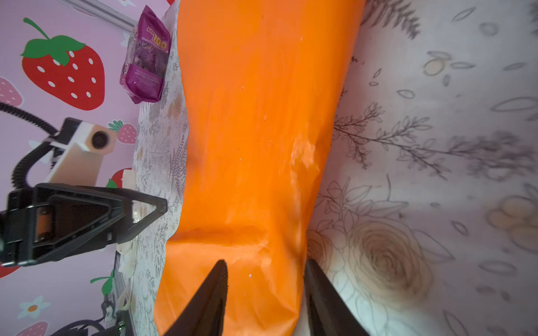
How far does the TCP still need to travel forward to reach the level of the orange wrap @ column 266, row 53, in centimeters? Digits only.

8.2

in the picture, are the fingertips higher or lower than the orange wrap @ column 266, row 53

lower

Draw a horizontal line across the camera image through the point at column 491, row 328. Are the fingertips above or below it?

above

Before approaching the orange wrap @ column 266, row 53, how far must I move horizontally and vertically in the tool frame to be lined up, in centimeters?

0.2 right, then 9.2 up

